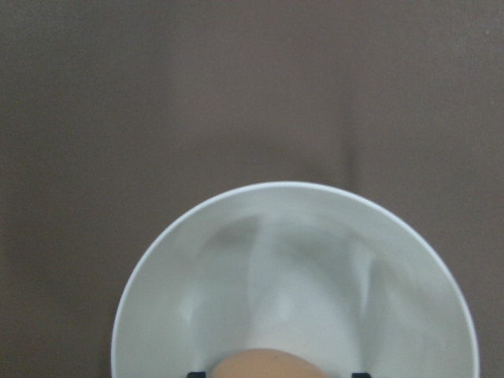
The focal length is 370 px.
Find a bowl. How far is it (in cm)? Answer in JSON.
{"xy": [299, 268], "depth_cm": 16.5}
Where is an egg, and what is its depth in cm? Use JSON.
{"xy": [268, 364], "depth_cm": 15.3}
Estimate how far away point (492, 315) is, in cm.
16.1
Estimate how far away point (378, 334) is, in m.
0.157
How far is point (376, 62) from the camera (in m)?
0.168
